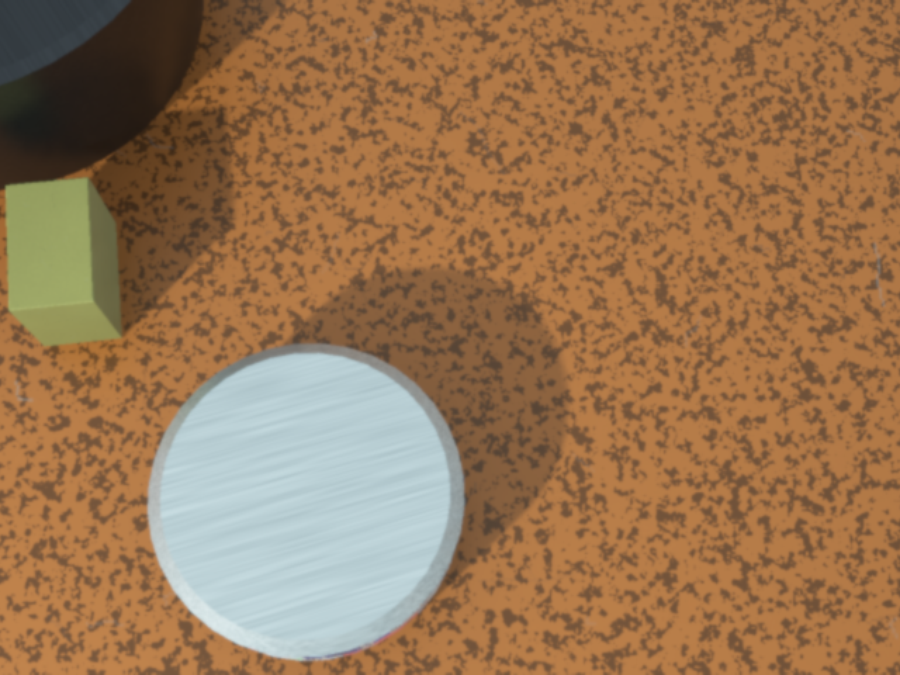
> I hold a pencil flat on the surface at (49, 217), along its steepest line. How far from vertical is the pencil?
90 deg.
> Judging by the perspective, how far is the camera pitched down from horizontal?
73 deg.
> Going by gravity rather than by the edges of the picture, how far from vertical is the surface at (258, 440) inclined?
90 deg.
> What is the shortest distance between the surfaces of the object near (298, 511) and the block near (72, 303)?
3.7 centimetres.
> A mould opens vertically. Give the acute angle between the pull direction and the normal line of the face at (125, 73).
85 deg.
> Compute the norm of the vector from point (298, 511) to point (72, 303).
8.6 centimetres.
